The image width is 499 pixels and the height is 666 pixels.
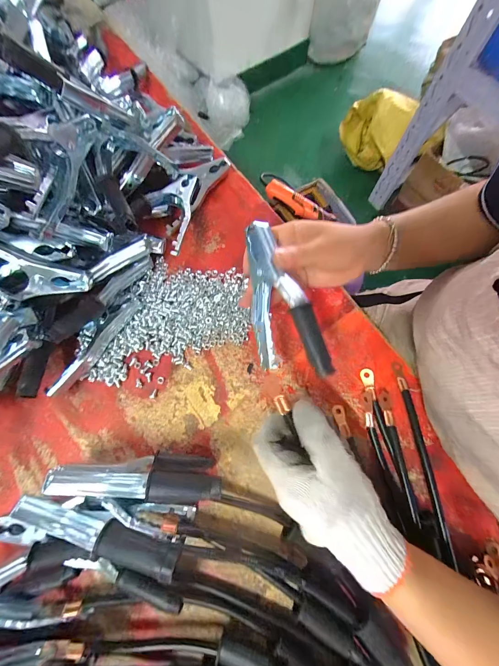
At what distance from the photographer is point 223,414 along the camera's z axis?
32.0cm

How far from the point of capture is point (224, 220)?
15.62 inches

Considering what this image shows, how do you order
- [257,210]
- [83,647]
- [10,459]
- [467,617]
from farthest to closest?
[257,210] > [10,459] > [83,647] > [467,617]

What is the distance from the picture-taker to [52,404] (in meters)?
0.322

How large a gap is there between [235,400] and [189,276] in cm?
16.9

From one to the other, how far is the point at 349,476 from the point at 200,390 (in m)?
0.181

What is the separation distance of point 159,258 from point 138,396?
0.180 metres

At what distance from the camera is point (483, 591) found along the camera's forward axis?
23.0cm

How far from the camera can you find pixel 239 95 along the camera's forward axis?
1309mm

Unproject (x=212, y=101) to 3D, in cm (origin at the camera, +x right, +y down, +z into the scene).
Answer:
(-18.8, -117.7, 141.8)

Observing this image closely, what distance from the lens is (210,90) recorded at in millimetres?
1383

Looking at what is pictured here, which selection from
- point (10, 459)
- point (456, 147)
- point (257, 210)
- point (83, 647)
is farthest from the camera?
point (456, 147)

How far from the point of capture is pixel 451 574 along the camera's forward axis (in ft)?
0.750

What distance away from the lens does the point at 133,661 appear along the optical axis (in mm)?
249

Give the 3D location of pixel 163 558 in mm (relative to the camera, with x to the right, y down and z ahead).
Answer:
(-61, 159, 196)

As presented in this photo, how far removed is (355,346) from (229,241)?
0.715 feet

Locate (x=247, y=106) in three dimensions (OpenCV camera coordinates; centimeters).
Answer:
(-0.8, -117.4, 144.5)

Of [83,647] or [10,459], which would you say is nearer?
[83,647]

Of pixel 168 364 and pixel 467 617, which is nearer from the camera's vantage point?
pixel 467 617

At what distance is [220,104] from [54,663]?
1.766m

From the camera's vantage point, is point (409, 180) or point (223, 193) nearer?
point (223, 193)

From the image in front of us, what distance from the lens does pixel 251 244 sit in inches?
9.87

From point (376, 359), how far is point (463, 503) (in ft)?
0.567
